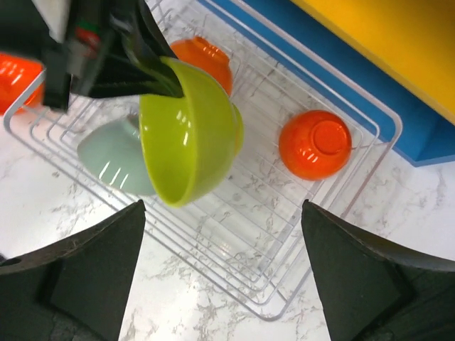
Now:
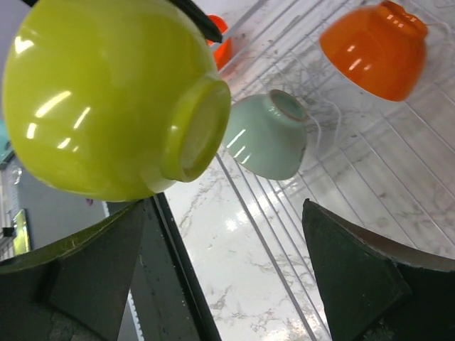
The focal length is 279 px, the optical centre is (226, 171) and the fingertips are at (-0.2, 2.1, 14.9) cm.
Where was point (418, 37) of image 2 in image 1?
[224, 63]
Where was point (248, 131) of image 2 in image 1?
[117, 157]
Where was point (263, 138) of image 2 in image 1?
[132, 159]
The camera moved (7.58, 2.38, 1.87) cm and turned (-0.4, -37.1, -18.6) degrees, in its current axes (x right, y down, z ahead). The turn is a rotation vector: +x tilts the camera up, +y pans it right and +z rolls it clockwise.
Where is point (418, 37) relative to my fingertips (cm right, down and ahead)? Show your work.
Match in image 1: (224, 63)
Lens distortion: small
Corrected for the turn = (224, 63) rotated by (0.4, 37.1, 18.6) degrees = (483, 70)
Disparity in x = 483 - 418 = 65 px
Pixels from centre = 483 - 226 = 257 px
Depth = (focal length × move right - pixels from centre × move ahead) / disparity = (279 × 7.58 - 257 × 1.87) / 65 = (2114.82 - 480.59) / 65 = 1634.23 / 65 = 25.1 cm
Right of the camera ≈ 17.5 cm
Down from the camera ≈ -12.2 cm
Offset = (right, down, depth) - fingertips = (17.5, -12.2, 25.1) - (-0.2, 2.1, 14.9) = (17.7, -14.3, 10.2) cm
Between the fingers? no
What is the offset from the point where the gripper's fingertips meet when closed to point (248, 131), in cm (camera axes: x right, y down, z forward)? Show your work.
Match in image 1: (117, 157)
Lens distortion: small
Corrected for the turn = (117, 157) rotated by (0.4, 37.1, 18.6) degrees = (312, 152)
Disparity in x = 312 - 248 = 64 px
Pixels from centre = 312 - 226 = 86 px
Depth = (focal length × move right - pixels from centre × move ahead) / disparity = (279 × 7.58 - 86 × 1.87) / 64 = (2114.82 - 160.82) / 64 = 1954 / 64 = 30.5 cm
Right of the camera = (x - centre x) × depth / focal length = (248 - 226) × 30.5 / 279 = 2.4 cm
Down from the camera = (y - centre y) × depth / focal length = (131 - 171) × 30.5 / 279 = -4.4 cm
Offset = (right, down, depth) - fingertips = (2.4, -4.4, 30.5) - (-0.2, 2.1, 14.9) = (2.6, -6.5, 15.6) cm
Between the fingers? no
